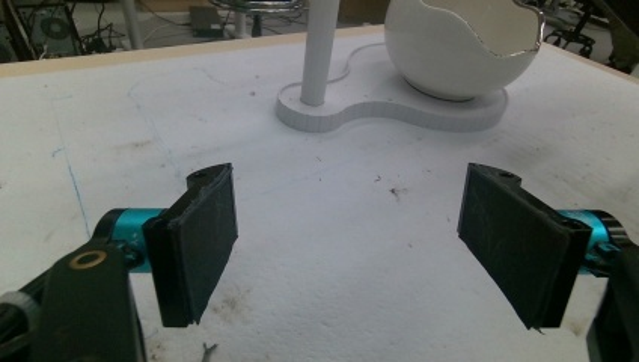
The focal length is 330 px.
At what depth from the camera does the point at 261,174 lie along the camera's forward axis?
220mm

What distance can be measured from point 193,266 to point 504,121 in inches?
13.36

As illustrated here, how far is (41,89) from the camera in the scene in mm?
256

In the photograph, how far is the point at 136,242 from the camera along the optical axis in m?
0.075

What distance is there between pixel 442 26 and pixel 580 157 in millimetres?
178

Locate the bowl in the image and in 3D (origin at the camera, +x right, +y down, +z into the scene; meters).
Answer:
(455, 52), at (0.107, -0.102, 0.257)

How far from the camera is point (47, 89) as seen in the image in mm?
257

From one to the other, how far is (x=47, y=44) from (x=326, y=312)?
160.7cm

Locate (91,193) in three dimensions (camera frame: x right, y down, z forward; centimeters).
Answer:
(-13.2, 0.7, 18.7)

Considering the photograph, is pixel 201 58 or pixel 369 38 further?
pixel 369 38

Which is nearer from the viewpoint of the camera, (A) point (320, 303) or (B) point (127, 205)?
(A) point (320, 303)

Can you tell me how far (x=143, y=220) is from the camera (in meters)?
0.076

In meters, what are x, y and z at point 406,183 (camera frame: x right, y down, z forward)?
(0.062, 0.001, 0.234)

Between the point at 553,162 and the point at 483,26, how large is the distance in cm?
15.0

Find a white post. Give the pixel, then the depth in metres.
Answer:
(321, 46), 0.241 metres

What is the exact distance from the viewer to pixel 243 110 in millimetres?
274

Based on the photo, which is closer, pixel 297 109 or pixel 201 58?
pixel 297 109

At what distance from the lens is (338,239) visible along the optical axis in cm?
18.8

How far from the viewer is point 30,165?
0.646 feet
